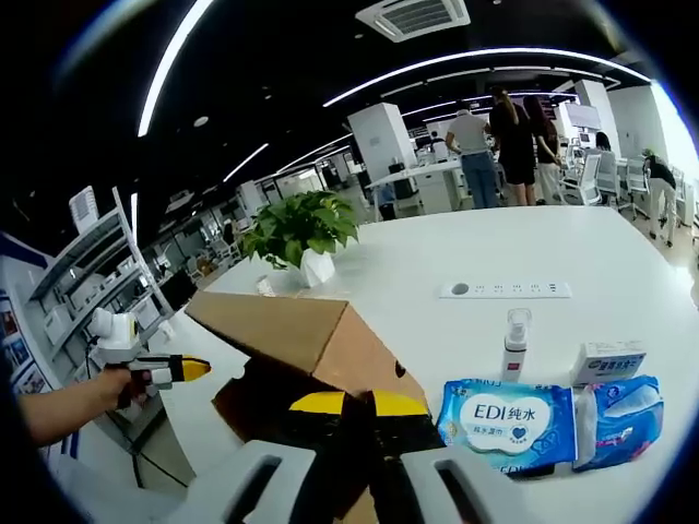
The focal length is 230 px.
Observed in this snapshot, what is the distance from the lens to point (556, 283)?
349 millimetres

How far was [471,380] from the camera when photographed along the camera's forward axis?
0.797 ft

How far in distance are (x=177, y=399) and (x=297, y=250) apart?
555 mm

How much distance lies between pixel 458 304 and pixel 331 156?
6.144 metres

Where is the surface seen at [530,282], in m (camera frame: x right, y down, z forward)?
(0.367, 0.002, 0.391)

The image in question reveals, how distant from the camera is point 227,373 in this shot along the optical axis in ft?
1.565

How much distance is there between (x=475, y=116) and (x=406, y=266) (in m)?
2.363

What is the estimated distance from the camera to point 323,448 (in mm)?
58

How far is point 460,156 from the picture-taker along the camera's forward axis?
7.076ft

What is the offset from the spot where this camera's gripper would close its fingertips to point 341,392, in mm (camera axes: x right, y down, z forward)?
(-19, -3, -29)

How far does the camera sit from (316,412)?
0.265ft

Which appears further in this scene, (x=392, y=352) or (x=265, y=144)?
(x=265, y=144)

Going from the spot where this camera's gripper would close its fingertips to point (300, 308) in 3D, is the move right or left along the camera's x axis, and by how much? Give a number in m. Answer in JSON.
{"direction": "left", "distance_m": 0.040}

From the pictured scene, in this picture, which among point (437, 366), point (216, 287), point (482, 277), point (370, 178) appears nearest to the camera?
point (437, 366)

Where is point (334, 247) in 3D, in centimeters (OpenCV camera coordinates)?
(-6.8, -10.1, 68.7)

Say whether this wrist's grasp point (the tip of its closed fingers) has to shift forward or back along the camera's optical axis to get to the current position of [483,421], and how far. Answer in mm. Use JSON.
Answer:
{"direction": "forward", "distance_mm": 64}

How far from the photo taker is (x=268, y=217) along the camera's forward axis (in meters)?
0.577

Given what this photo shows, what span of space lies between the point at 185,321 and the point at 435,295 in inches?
47.12

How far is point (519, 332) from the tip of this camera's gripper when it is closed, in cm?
17.5

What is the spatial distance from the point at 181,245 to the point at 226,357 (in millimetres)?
6503

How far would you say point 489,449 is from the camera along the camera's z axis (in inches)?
6.37

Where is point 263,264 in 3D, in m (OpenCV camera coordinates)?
(-0.546, -0.095, 1.266)

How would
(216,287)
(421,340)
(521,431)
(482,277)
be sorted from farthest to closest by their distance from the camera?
(216,287) > (482,277) > (421,340) > (521,431)

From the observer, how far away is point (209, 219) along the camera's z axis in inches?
221.97

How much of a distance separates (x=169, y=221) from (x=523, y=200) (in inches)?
299.78

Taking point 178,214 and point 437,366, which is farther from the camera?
point 178,214

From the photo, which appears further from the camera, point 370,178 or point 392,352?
point 370,178
